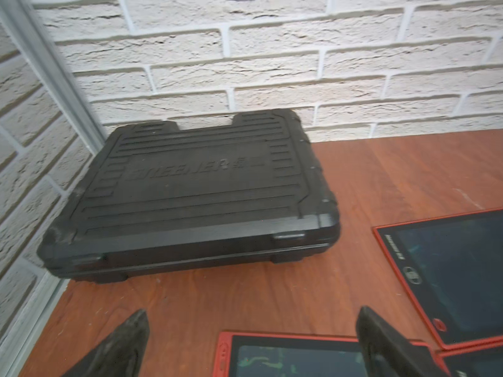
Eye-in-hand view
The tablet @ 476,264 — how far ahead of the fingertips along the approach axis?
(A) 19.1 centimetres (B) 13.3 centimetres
B
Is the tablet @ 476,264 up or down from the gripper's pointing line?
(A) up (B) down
B
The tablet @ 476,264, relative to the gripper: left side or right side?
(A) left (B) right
B
